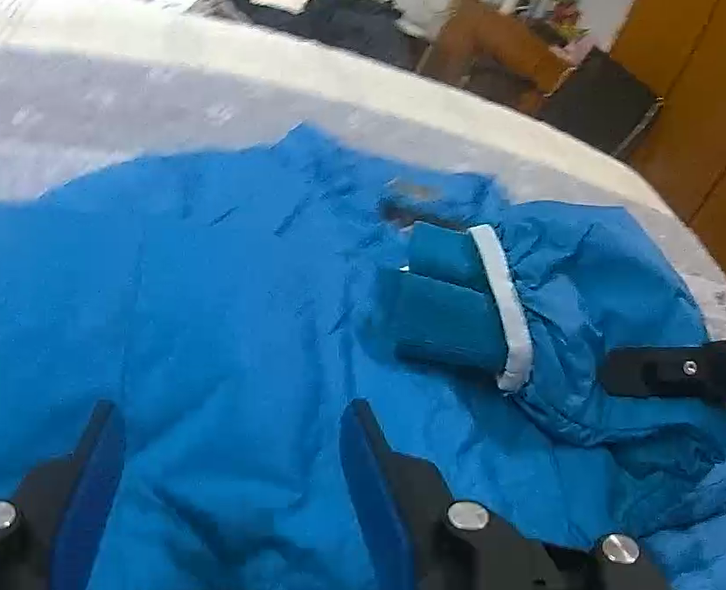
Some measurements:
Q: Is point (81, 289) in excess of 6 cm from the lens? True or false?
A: True.
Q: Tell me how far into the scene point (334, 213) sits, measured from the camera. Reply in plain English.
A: Looks like 30 cm.
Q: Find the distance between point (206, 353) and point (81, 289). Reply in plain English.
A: I'd say 5 cm.
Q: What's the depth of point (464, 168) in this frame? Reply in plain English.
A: Its depth is about 47 cm.
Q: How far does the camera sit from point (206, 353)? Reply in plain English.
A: Approximately 16 cm.
